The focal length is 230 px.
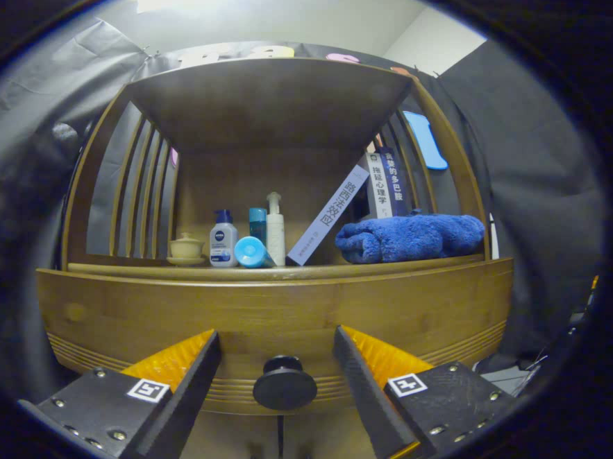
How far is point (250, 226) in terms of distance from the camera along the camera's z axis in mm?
479

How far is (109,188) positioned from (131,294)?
0.59 m

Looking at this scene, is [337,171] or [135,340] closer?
[135,340]

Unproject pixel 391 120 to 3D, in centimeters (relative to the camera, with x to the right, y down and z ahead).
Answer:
(20.2, -28.6, 43.9)

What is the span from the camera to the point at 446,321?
0.19m

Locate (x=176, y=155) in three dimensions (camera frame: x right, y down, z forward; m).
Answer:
(-0.360, -0.253, 0.543)

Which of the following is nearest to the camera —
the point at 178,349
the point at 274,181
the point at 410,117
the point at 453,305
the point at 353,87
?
the point at 178,349

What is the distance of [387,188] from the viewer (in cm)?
43.0

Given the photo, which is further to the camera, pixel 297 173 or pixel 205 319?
pixel 297 173

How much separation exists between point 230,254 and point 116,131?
669 mm

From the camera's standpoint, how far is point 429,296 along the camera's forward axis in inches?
7.72

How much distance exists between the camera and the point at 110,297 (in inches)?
6.00

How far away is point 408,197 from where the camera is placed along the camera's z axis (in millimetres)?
417

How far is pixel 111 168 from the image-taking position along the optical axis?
19.34 inches

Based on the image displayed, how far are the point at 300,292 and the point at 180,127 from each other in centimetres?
51.1

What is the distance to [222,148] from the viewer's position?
0.57 metres

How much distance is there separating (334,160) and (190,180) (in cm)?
41.3
